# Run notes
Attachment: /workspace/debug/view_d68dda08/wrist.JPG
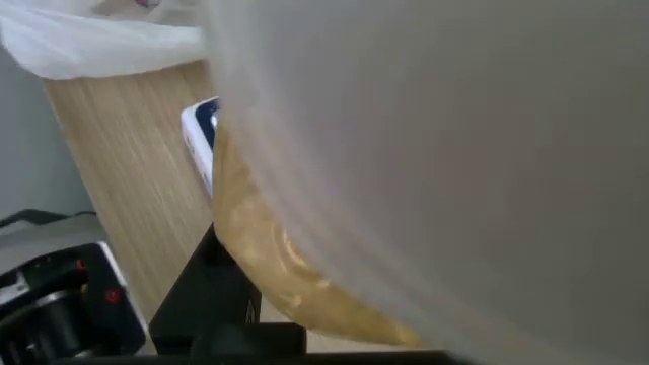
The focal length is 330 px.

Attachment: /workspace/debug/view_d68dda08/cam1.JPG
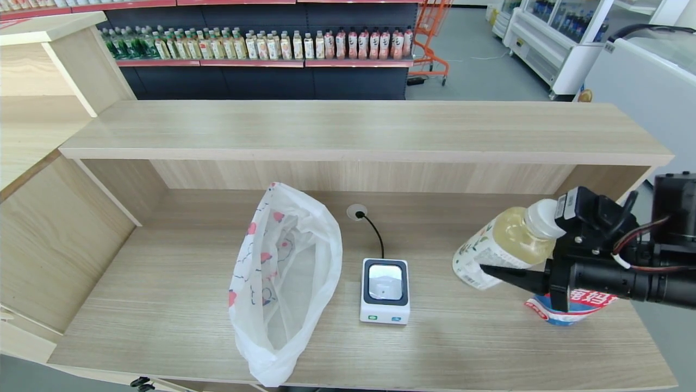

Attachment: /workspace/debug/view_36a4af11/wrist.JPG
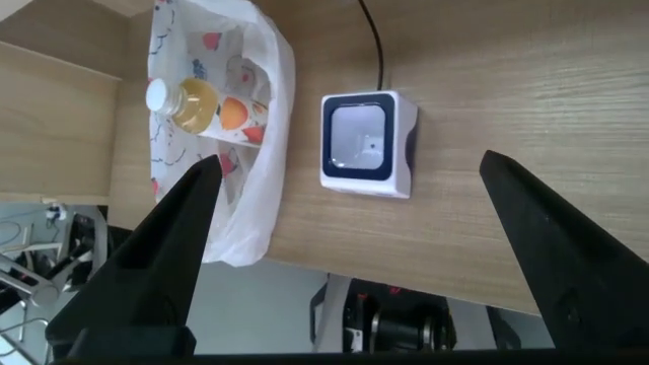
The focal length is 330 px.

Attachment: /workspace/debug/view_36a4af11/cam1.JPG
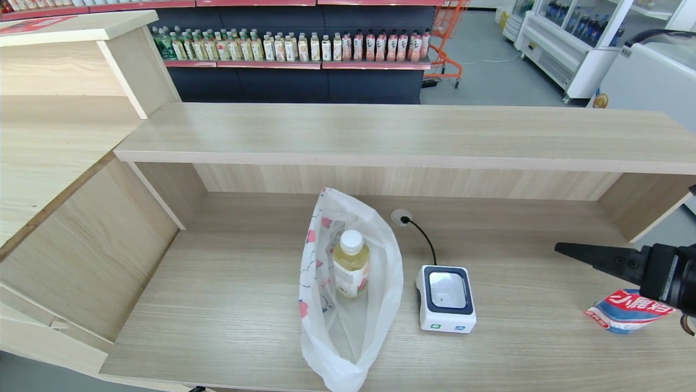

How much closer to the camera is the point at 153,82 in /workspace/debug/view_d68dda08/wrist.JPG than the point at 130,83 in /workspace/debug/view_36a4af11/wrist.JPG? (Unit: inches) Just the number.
13.1
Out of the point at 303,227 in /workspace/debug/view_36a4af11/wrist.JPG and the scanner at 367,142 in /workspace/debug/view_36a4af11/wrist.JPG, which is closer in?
scanner at 367,142 in /workspace/debug/view_36a4af11/wrist.JPG
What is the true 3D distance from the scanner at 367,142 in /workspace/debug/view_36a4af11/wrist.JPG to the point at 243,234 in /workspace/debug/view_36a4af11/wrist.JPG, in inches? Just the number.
7.9
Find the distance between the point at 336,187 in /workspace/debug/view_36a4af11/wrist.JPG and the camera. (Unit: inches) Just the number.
14.2
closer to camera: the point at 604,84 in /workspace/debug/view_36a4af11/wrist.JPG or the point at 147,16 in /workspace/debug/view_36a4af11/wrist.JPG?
point at 604,84 in /workspace/debug/view_36a4af11/wrist.JPG
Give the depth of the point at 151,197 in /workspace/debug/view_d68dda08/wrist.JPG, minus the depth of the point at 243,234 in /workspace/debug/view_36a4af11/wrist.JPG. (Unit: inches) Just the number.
-3.8
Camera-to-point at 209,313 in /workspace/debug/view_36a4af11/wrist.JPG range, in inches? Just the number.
60.6
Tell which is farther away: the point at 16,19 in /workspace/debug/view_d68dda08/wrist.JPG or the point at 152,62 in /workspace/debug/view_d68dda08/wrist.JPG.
point at 152,62 in /workspace/debug/view_d68dda08/wrist.JPG
